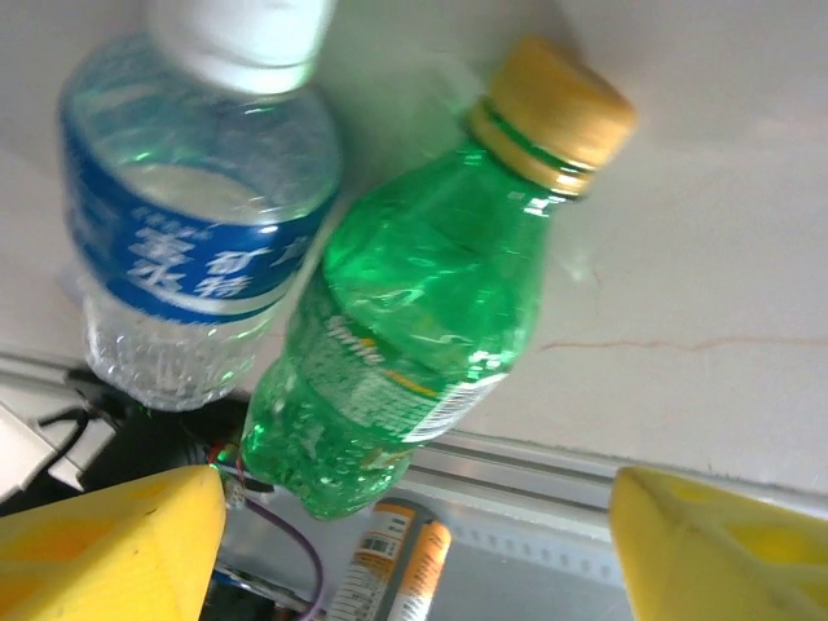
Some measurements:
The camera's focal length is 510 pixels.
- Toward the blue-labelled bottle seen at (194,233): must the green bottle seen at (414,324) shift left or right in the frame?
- left
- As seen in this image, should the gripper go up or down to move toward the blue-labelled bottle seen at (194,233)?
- up
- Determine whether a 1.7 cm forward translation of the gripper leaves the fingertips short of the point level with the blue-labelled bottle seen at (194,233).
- yep
